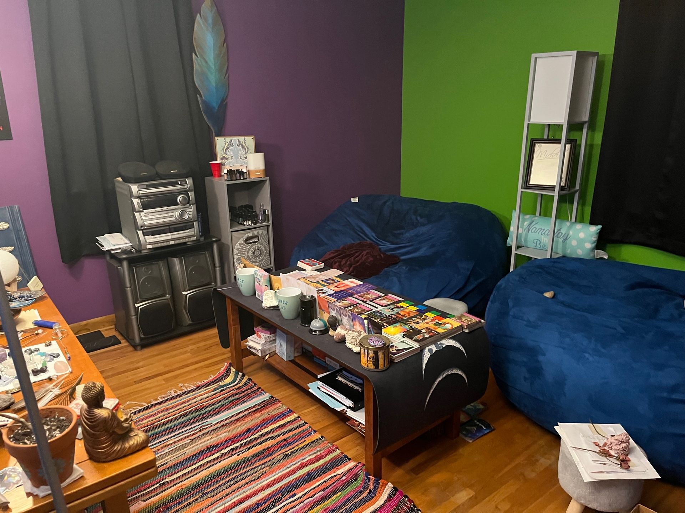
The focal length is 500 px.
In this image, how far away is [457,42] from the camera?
4035 mm

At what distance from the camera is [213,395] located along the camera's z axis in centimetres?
258

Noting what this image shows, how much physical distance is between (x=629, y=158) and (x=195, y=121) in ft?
9.39

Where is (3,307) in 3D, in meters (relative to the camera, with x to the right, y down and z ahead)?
(-0.41, 0.06, 0.61)

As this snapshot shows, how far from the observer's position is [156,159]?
3.38 meters

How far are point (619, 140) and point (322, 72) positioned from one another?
7.54ft

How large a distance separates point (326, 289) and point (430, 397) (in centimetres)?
71

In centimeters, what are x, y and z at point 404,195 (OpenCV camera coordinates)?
(61, -60, 490)

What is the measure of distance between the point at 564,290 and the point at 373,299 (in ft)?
3.41

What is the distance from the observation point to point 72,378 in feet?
4.89

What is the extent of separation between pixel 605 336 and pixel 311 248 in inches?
82.3

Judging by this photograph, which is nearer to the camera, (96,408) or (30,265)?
(96,408)

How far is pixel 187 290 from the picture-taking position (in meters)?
3.26

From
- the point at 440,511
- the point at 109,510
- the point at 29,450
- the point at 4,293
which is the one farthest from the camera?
the point at 440,511

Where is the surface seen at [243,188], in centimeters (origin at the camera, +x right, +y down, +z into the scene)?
(-75, -51, 377)

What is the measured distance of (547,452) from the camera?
2117 mm

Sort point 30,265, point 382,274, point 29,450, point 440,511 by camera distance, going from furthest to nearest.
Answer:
point 382,274 → point 30,265 → point 440,511 → point 29,450

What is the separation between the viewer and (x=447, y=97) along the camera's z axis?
4.20m

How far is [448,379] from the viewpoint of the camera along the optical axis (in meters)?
1.96

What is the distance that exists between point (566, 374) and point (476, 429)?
480 mm

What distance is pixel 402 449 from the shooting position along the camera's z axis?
2152mm

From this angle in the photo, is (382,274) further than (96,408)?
Yes

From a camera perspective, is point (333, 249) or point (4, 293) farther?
point (333, 249)
